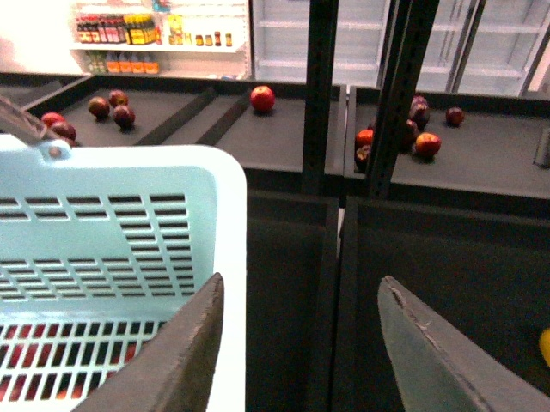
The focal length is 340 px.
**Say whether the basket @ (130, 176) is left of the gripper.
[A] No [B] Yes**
[B]

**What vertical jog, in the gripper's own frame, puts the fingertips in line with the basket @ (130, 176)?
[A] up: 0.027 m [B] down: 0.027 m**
[B]

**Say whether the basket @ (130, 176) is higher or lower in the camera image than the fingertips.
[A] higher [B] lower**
[A]

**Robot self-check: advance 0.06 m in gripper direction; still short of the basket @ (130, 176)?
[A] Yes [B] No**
[A]

